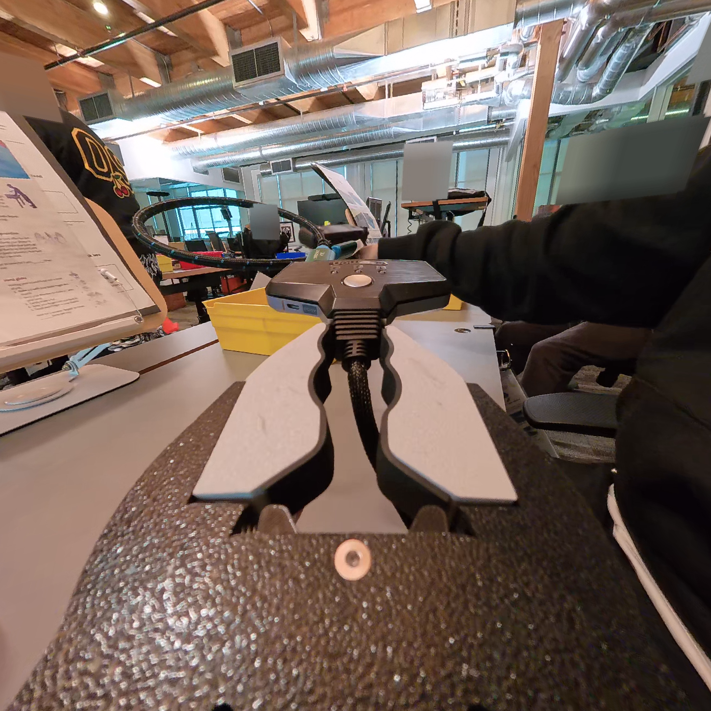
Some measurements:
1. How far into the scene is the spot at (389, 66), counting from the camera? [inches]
Maybe 122.3 inches.
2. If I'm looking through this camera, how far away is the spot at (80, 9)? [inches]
Approximately 130.0 inches.
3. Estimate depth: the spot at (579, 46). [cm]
266.8 centimeters, roughly.
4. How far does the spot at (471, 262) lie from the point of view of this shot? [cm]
The camera is 46.2 centimeters from the spot at (471, 262).
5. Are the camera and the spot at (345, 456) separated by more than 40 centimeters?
No.
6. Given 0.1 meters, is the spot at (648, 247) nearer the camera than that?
No.
